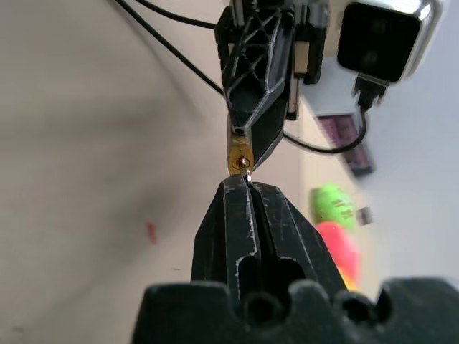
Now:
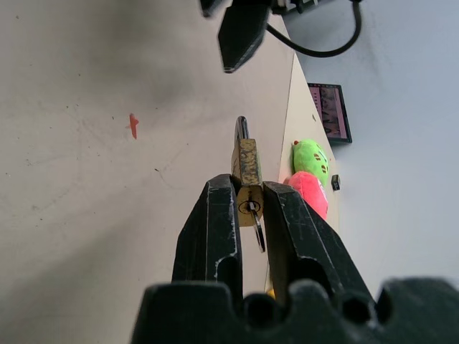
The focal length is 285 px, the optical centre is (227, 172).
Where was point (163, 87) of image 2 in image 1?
[174, 175]
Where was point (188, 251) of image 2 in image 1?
on the gripper
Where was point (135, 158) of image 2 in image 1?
[153, 254]
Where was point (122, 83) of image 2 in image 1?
[136, 184]
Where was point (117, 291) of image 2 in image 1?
out of view
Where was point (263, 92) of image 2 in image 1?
hidden
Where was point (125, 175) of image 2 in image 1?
[143, 274]
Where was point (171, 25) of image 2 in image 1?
[178, 113]
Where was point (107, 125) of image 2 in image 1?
[124, 229]
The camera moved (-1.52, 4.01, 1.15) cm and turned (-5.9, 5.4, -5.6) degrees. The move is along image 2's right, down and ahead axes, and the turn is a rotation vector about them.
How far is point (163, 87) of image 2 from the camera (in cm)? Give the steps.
In image 1: (174, 175)
Lens distortion: small
With the camera's turn undone = (174, 175) rotated by (5.9, -5.4, 5.6) degrees = (147, 139)
Disparity in y = 139 - 87 = 52 px
Pixels from centre = 139 - 172 = -33 px
Depth = (focal length · move down - pixels from centre · move ahead) / disparity = (285 · 4.01 - (-33) · 1.15) / 52 = (1142.85 - (-37.95)) / 52 = 1180.8 / 52 = 22.7 cm
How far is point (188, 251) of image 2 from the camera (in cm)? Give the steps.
In image 1: it moves with the camera, so can't triangulate
Depth by eye ≈ 6.8 cm
